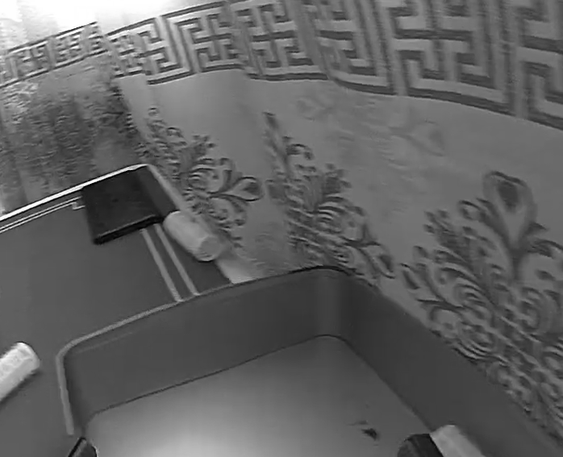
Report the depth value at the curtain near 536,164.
approximately 14 centimetres
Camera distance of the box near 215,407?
approximately 28 centimetres
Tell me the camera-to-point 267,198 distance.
approximately 38 centimetres
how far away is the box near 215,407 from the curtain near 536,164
approximately 22 centimetres
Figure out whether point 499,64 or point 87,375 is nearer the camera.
point 499,64
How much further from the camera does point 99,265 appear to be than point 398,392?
approximately 18 centimetres
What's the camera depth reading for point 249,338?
approximately 31 centimetres
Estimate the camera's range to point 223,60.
approximately 33 centimetres
